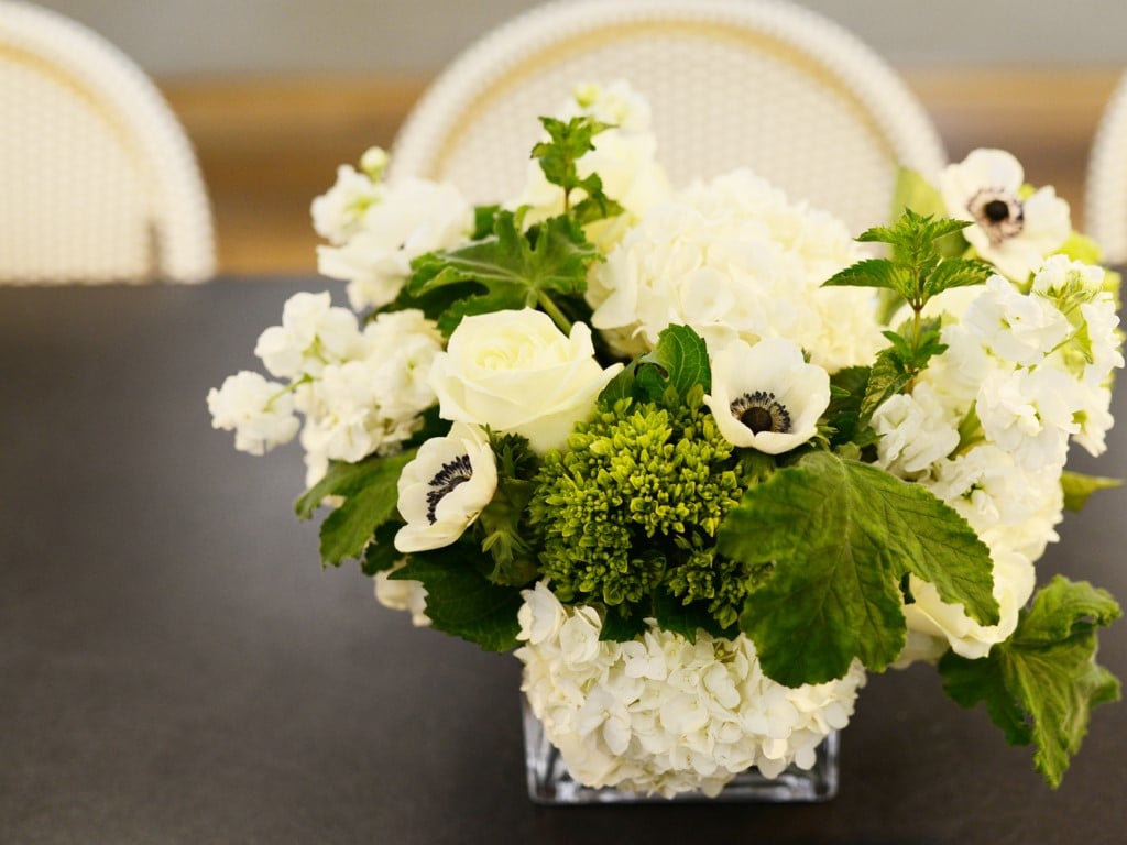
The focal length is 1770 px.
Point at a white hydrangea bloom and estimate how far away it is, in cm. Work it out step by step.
Location: (666, 703)
Edge pixels: (525, 673), (844, 725)
Span in the image = √((844 - 525)² + (725 - 673)²) = 323 px
Actual span ≈ 12.3 cm
Depth = focal length · actual span / span in the image = 1770 · 12.3 / 323 = 67.4 cm
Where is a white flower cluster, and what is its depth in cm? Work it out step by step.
Location: (1003, 430)
Edge pixels: (929, 657), (1056, 255)
Span in the image = √((1056 - 929)² + (657 - 255)²) = 422 px
Actual span ≈ 15.7 cm
Depth = focal length · actual span / span in the image = 1770 · 15.7 / 422 = 65.9 cm
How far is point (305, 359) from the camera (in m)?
0.75
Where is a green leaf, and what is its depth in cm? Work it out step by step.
Location: (845, 566)
Edge pixels: (721, 551), (981, 544)
Span in the image = √((981 - 721)² + (551 - 544)²) = 260 px
Actual span ≈ 9.2 cm
Depth = focal length · actual span / span in the image = 1770 · 9.2 / 260 = 62.6 cm
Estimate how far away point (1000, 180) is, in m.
0.74
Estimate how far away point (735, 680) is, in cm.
67.8
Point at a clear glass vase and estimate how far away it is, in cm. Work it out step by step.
Location: (737, 789)
Edge pixels: (526, 769), (834, 786)
Span in the image = √((834 - 526)² + (786 - 769)²) = 308 px
Actual span ≈ 14.0 cm
Depth = focal length · actual span / span in the image = 1770 · 14.0 / 308 = 80.5 cm
